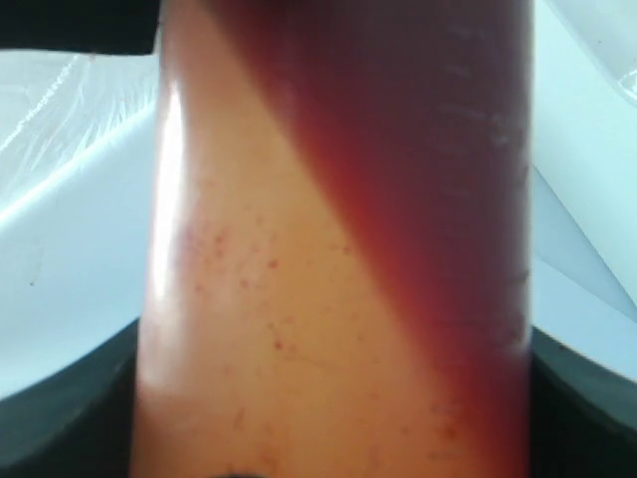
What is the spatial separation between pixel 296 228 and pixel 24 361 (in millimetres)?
518

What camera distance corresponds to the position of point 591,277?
1.310 ft

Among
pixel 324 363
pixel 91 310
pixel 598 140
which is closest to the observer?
pixel 324 363

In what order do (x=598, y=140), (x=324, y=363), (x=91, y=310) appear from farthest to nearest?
(x=91, y=310) → (x=598, y=140) → (x=324, y=363)

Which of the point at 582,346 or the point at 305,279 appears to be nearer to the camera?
the point at 305,279

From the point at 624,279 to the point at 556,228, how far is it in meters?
0.062

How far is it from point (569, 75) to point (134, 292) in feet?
1.309

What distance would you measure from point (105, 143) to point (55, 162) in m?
0.057

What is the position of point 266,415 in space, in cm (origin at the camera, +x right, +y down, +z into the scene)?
(-0.7, 2.8, 7.0)

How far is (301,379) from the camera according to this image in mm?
69

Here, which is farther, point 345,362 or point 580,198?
point 580,198

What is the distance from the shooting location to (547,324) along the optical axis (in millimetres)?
396

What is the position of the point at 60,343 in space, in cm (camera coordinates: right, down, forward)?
(-24.6, 12.1, 47.4)

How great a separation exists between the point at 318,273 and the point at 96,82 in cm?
51.0

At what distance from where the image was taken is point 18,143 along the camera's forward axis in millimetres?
505

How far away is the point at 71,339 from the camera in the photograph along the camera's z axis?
1.550ft

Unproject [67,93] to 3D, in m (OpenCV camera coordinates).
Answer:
(-0.255, -0.126, 0.505)

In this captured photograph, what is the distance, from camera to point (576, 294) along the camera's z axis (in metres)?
0.399

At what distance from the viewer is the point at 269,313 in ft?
0.229

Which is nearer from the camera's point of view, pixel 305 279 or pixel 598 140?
pixel 305 279

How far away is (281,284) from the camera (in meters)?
0.070

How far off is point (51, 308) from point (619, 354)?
0.498m

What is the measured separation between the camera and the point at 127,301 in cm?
46.6
